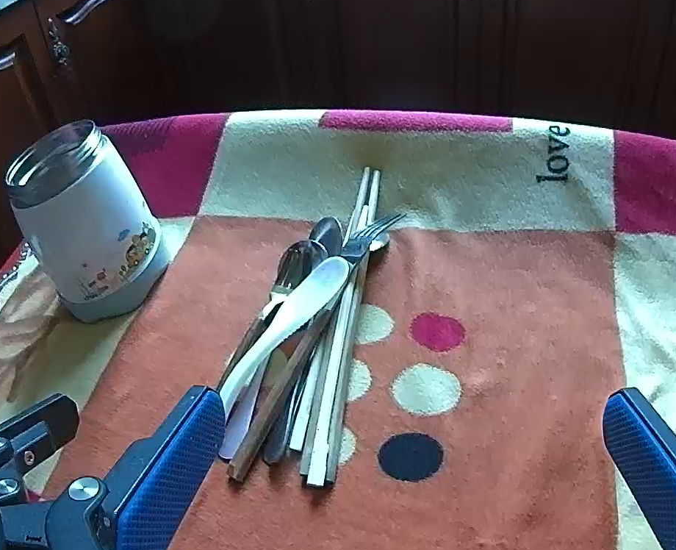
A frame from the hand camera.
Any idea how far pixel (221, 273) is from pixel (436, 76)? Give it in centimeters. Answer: About 81.0 centimeters.
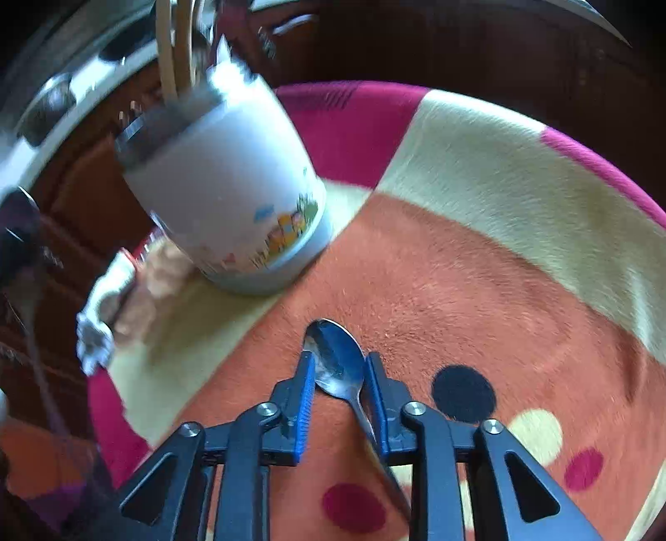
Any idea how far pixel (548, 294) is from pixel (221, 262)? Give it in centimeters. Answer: About 17.8 centimeters.
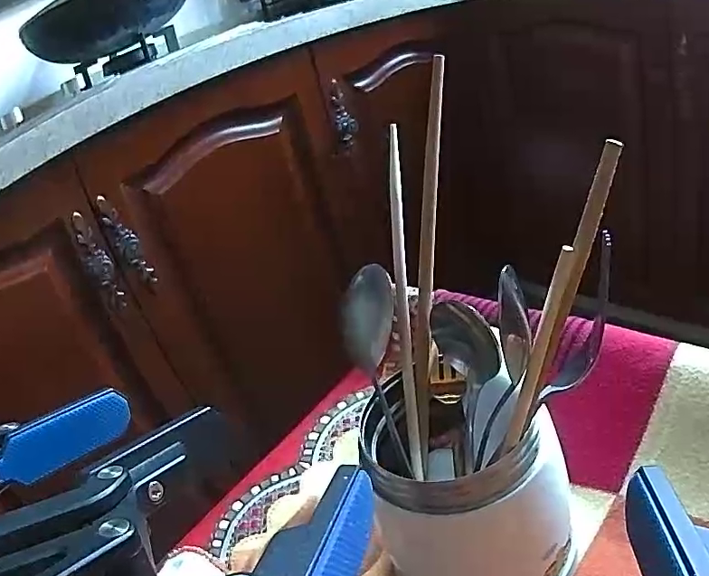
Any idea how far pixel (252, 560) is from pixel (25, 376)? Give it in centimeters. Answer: About 46.6 centimeters.
